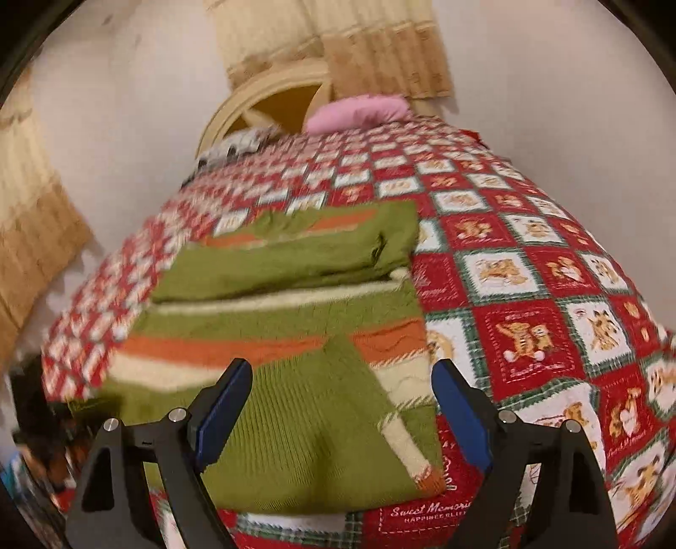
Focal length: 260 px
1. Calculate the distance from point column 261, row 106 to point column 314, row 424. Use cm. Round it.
around 193 centimetres
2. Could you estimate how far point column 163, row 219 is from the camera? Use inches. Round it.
around 33 inches
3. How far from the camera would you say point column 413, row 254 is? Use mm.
around 296 millimetres
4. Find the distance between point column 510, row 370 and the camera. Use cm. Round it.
around 16 centimetres
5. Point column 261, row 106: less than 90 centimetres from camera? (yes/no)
no
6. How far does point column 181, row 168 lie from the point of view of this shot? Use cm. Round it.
around 177 centimetres
